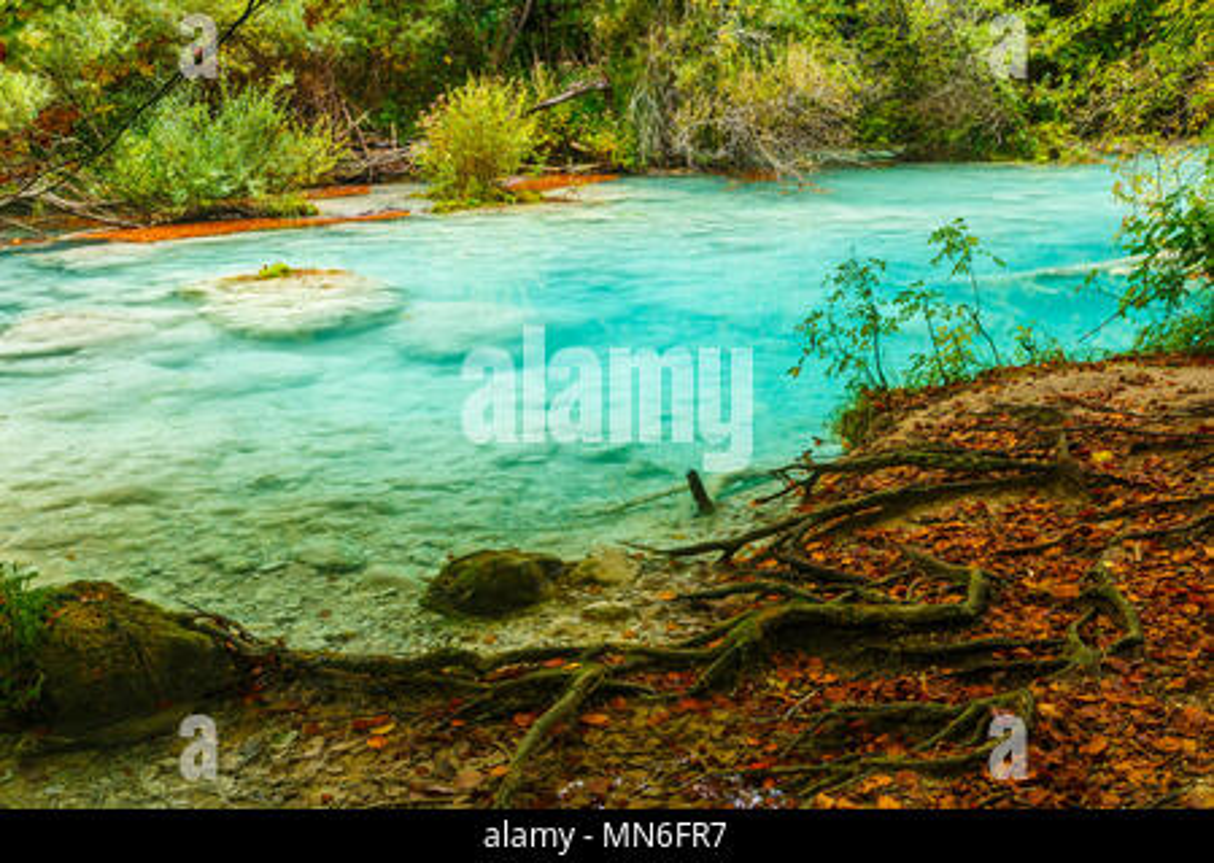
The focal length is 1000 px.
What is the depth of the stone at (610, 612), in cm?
412.1
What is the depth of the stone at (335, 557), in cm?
499.8
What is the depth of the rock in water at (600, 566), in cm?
454.7
